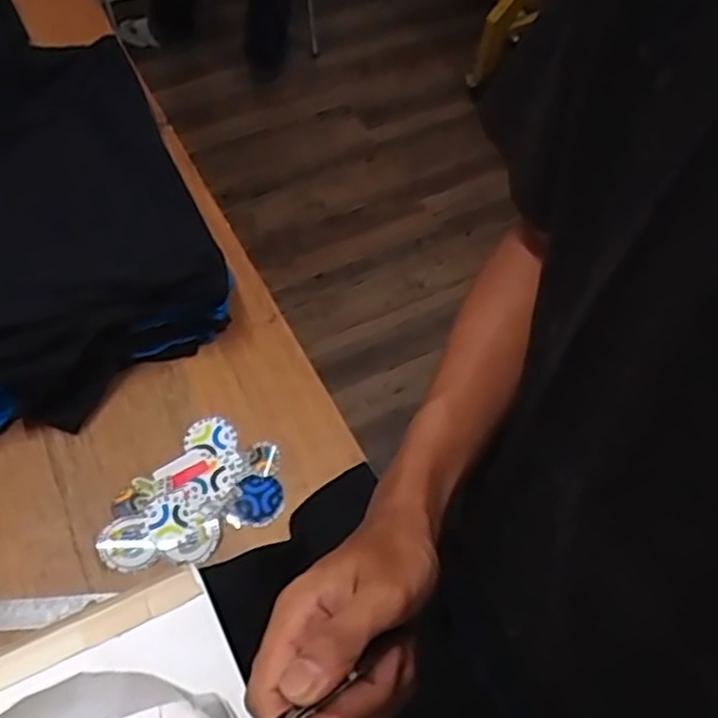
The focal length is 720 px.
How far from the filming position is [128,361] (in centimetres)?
81.8

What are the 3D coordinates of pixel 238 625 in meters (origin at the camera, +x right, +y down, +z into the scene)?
(-0.105, 0.233, 0.633)

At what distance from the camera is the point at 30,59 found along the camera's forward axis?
0.98 meters

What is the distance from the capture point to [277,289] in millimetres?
1851

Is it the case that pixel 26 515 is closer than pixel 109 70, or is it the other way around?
pixel 26 515

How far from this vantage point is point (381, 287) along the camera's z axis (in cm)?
190.2

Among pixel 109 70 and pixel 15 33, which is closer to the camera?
pixel 109 70

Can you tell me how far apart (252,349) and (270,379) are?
0.146ft

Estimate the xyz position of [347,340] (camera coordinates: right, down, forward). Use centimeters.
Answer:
(-2.8, -4.6, 180.6)

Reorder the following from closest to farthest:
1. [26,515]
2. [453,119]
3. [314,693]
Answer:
[314,693]
[26,515]
[453,119]

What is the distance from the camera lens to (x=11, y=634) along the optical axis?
2.225 feet

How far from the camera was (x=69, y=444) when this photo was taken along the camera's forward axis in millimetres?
777

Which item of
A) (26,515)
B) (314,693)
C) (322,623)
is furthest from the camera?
(26,515)

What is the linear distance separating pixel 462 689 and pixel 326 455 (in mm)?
271

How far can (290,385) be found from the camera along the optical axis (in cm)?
84.5

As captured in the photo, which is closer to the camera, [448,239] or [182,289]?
[182,289]

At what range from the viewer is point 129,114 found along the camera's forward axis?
102.8 centimetres

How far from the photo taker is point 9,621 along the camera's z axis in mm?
681

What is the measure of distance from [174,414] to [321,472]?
17.9 centimetres

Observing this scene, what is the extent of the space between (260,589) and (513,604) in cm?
27.2

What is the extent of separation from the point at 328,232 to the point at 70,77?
3.444 feet

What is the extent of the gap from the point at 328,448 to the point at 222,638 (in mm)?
297

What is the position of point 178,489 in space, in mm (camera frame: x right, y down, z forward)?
(-188, 136, 754)
